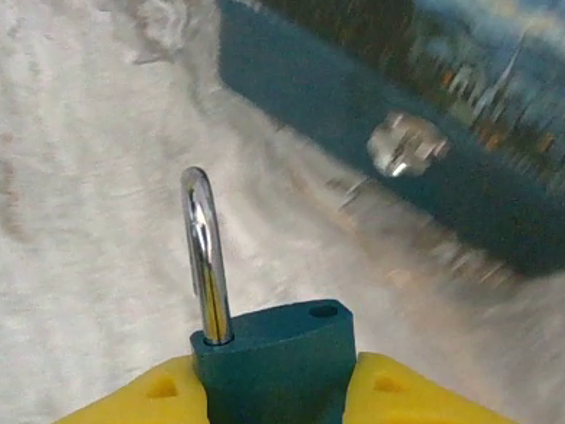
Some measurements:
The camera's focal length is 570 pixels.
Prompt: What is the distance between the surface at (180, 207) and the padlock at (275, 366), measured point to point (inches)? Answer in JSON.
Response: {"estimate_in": 6.4}

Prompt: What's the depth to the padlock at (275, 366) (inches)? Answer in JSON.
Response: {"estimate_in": 3.2}

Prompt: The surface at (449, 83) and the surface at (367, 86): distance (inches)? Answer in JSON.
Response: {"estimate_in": 1.0}

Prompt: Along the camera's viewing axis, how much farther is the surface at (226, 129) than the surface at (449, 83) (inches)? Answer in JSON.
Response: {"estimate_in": 2.6}

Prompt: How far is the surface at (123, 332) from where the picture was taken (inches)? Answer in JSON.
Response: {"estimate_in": 8.6}

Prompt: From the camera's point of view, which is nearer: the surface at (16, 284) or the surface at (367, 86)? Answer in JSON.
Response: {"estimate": "surface at (367, 86)"}

